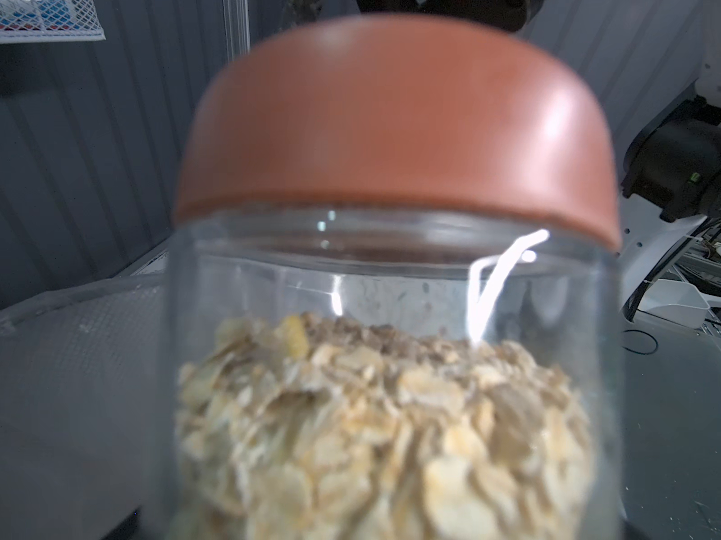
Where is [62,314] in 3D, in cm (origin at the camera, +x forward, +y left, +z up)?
(17.2, 16.2, -2.3)

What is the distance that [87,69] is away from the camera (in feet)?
1.41

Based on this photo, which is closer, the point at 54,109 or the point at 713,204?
the point at 713,204

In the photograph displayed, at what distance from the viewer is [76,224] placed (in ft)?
1.57

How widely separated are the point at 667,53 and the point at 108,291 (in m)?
0.82

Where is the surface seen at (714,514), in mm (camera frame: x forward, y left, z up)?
(414, -508, -329)

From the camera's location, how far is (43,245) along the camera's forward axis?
0.44 meters

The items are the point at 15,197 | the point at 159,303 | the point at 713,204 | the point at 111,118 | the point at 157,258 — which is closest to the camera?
the point at 159,303

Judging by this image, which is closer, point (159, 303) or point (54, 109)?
point (159, 303)

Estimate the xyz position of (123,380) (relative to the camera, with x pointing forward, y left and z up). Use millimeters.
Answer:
(202, 153, -67)

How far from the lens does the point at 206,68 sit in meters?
0.62

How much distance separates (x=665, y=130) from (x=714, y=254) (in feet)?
3.93

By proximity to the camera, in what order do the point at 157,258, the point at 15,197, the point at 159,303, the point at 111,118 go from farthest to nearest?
1. the point at 157,258
2. the point at 111,118
3. the point at 15,197
4. the point at 159,303

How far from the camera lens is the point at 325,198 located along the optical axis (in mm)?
60

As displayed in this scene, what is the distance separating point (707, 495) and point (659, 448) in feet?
0.22

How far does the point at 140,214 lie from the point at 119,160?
10.0cm

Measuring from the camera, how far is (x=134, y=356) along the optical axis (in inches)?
7.74

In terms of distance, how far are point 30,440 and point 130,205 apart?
1.550ft

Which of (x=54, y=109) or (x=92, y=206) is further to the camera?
(x=92, y=206)

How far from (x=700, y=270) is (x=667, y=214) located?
1.05m

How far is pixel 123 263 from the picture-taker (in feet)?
1.88

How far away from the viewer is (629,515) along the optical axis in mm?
399

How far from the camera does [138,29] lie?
18.80 inches
